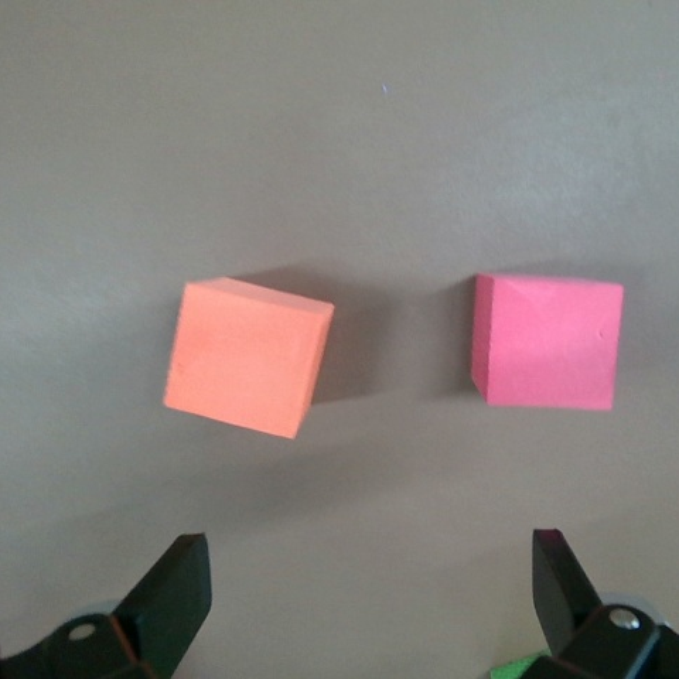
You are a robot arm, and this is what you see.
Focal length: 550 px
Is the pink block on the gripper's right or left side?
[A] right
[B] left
A

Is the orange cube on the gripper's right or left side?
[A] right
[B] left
B

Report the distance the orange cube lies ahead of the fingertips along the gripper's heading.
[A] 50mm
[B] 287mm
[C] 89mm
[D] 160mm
C

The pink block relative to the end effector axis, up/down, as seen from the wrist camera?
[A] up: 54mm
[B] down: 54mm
A

